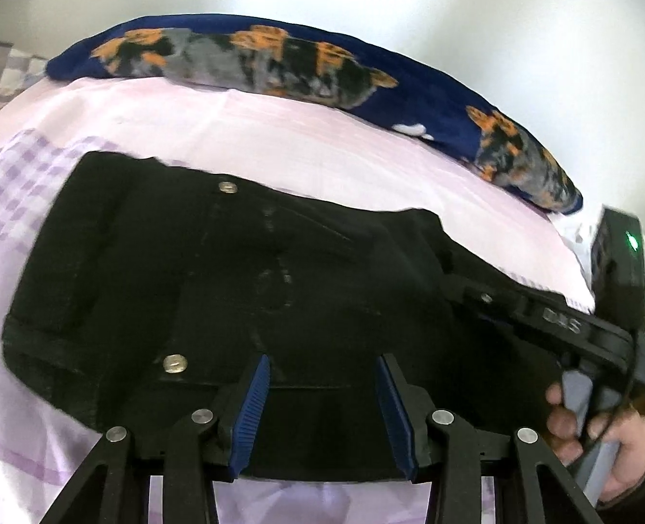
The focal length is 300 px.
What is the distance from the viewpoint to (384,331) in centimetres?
19.8

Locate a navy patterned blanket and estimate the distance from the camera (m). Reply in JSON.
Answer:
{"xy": [319, 66], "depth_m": 0.342}

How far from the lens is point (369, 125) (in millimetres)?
414

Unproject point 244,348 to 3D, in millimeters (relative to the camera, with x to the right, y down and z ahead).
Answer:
(-42, 45, 149)

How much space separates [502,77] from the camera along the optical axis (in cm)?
44.0

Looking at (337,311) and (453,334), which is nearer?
(337,311)

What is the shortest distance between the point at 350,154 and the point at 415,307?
0.21 meters

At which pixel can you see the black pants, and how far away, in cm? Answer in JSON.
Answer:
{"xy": [232, 284], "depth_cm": 16.5}

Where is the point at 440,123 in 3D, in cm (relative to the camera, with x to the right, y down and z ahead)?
(18.5, -22.1, 40.9)

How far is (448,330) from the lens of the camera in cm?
21.9

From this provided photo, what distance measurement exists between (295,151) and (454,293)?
0.717 feet

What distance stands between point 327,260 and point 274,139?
17.7 cm

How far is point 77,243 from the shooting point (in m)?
0.11

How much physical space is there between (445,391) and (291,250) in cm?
15.1

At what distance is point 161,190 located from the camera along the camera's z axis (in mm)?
155

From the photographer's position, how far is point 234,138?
0.935 feet

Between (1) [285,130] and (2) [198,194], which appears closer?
(2) [198,194]

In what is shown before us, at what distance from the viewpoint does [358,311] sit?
0.653 ft

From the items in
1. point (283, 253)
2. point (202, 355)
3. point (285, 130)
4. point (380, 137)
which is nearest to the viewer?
point (202, 355)

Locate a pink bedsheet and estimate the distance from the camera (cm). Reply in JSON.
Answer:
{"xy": [270, 138], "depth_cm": 30.6}
